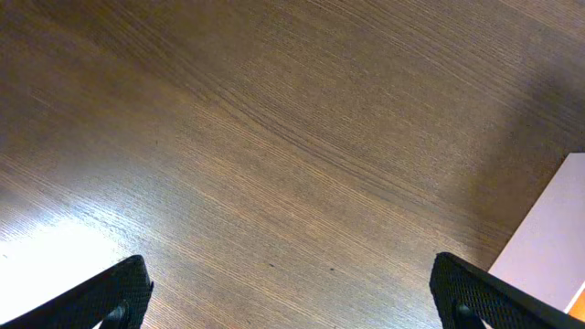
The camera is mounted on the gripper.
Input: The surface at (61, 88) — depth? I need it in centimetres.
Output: 37.4 centimeters.
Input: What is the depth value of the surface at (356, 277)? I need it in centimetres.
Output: 36.2 centimeters.
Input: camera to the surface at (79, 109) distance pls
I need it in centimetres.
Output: 37.4 centimeters.
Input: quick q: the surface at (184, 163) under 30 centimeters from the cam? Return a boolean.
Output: False
